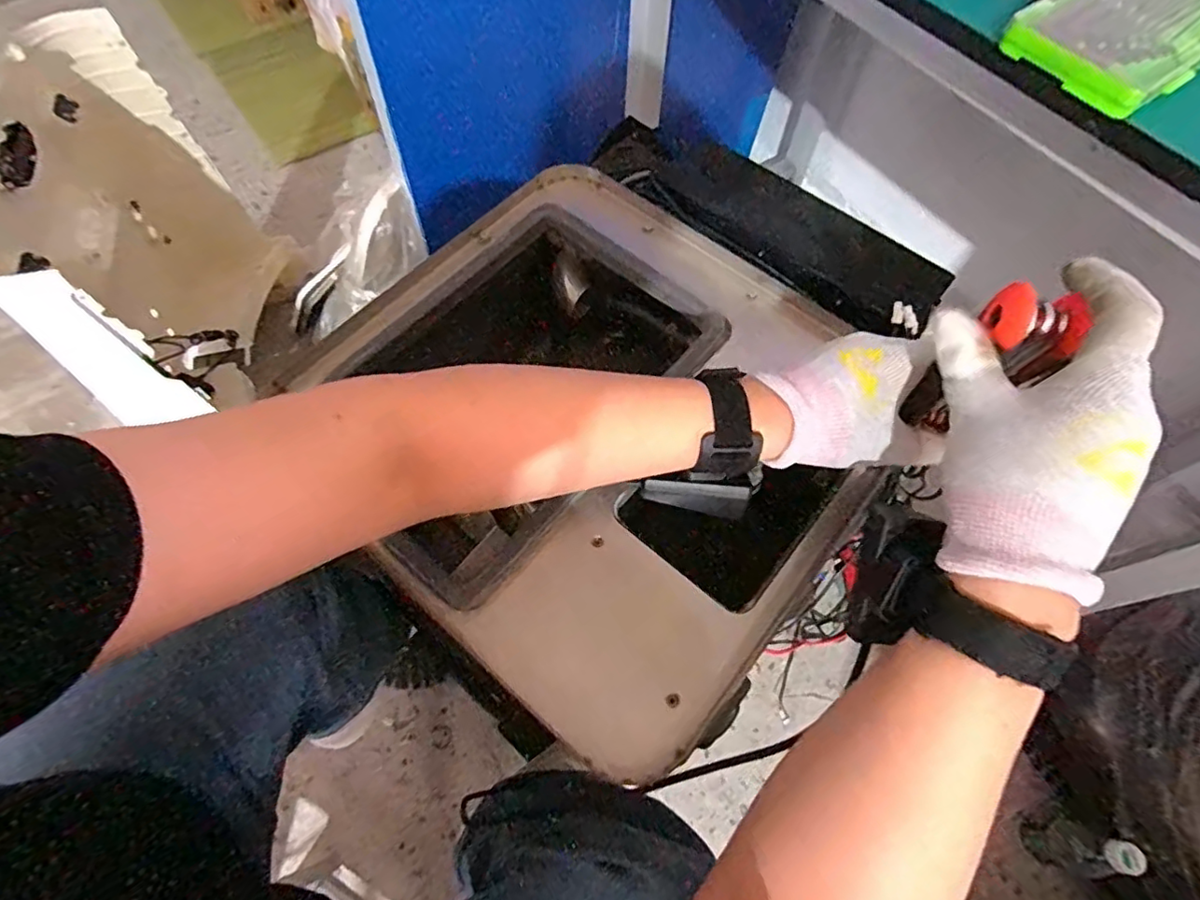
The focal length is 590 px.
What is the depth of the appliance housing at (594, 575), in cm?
45.8
